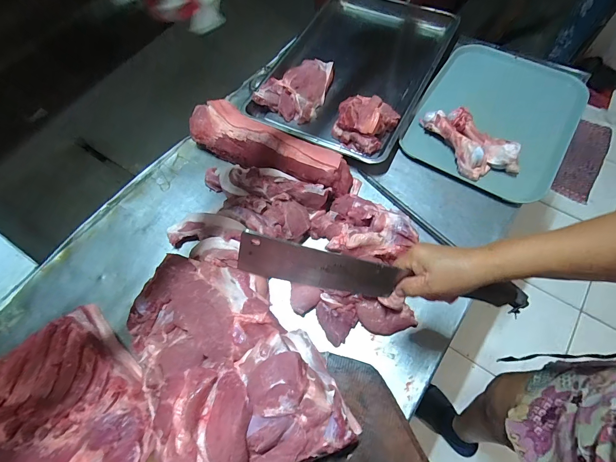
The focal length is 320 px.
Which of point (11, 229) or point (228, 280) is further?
point (11, 229)

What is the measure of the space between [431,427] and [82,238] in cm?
116.7

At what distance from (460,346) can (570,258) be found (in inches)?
37.98

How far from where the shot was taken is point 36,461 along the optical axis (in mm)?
494

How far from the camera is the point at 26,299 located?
0.658 meters

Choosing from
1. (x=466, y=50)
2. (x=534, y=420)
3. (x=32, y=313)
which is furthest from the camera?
(x=466, y=50)

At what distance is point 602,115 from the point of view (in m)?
1.638

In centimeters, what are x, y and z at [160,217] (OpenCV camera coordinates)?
(-33.1, -3.0, 72.8)

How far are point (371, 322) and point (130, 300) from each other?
48.1 centimetres

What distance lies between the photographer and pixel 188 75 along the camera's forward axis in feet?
6.659

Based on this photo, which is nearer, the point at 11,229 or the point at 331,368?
the point at 331,368

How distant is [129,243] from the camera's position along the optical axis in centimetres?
70.5

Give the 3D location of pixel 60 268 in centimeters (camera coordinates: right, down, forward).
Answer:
(-52.5, 7.9, 68.6)

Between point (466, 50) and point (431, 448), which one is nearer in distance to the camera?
point (466, 50)

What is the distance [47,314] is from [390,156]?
2.626ft

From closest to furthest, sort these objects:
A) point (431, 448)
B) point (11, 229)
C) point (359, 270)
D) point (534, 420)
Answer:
point (359, 270), point (534, 420), point (431, 448), point (11, 229)

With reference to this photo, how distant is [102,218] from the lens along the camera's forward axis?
0.749m

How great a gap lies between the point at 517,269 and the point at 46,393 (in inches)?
28.65

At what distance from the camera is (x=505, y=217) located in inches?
26.94

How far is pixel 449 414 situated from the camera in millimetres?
1062

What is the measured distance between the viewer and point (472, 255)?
38.4cm

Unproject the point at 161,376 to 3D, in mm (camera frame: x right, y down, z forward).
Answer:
(-234, 231, 515)

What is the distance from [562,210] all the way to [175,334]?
1.629 metres
